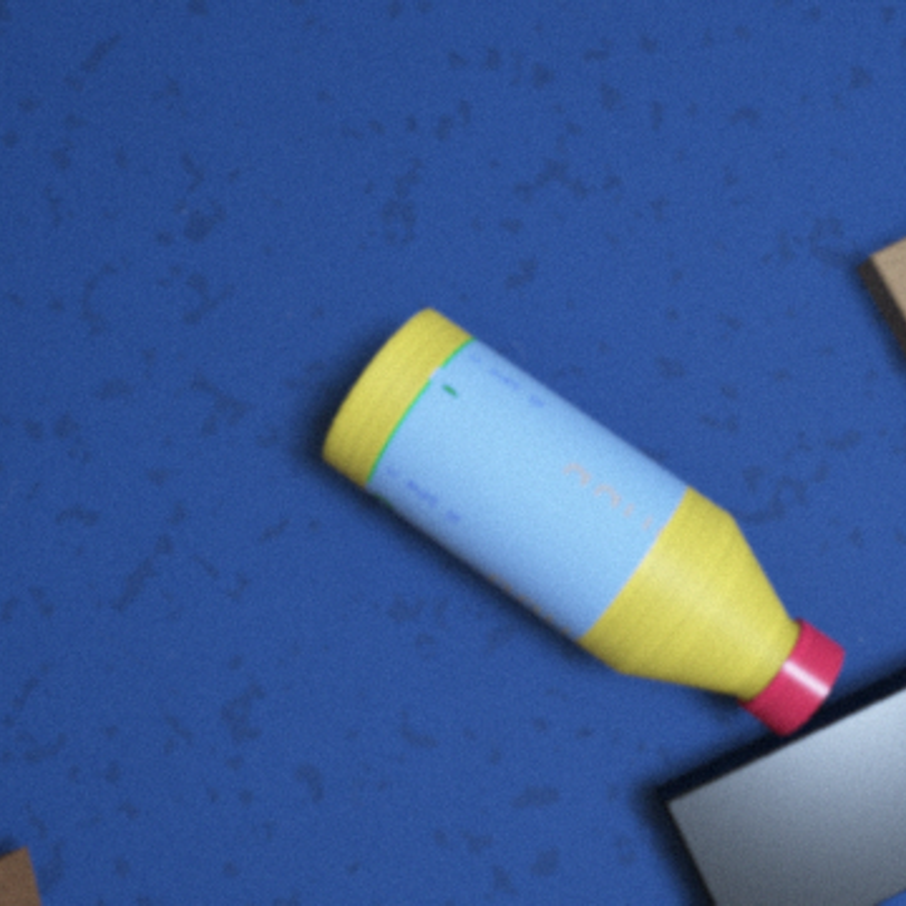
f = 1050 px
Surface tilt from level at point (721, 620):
26°
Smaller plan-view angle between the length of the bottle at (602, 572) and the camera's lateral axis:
36°
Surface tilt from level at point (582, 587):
33°
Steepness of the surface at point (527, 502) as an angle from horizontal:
11°
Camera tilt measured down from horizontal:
82°
